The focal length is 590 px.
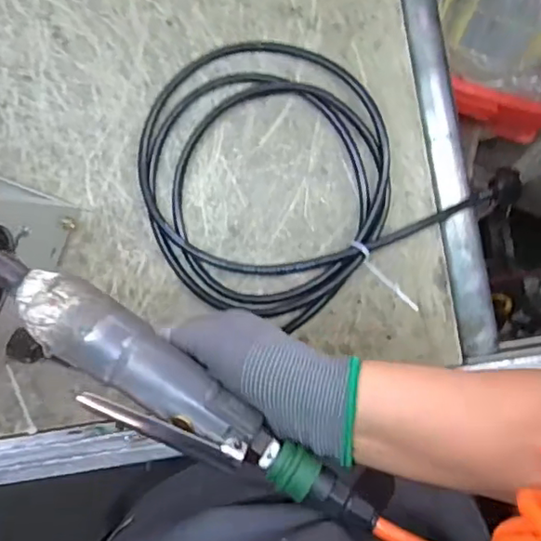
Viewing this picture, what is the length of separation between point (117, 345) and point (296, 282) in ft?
0.79

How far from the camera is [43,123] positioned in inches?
21.55

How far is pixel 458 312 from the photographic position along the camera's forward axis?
55.1 cm

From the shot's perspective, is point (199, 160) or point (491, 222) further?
point (491, 222)

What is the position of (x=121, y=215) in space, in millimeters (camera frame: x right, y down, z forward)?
(-138, -52, 545)

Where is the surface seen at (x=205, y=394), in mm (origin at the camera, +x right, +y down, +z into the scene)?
(-34, 66, 320)

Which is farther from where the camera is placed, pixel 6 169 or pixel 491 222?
pixel 491 222

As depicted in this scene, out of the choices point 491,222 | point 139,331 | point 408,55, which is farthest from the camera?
point 491,222

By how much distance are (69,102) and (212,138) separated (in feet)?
0.46

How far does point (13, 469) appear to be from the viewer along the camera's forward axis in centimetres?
56.9

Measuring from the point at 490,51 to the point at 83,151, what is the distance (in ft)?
1.57

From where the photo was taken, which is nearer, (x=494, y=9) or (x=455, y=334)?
(x=455, y=334)

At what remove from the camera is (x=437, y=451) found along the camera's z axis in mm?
311

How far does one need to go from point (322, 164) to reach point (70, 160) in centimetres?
23.5

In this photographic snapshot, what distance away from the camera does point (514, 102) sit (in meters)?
0.65

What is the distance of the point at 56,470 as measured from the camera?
0.56m

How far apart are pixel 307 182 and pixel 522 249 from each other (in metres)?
0.71

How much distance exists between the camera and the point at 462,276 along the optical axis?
1.782ft

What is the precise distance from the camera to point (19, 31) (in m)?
0.55

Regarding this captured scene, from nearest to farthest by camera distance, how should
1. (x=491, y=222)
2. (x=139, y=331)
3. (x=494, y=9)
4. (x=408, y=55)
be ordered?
(x=139, y=331)
(x=408, y=55)
(x=494, y=9)
(x=491, y=222)

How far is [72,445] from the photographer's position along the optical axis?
558 mm

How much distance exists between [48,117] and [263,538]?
421mm

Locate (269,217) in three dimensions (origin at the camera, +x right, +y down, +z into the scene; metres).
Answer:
(-0.001, -0.048, 0.535)
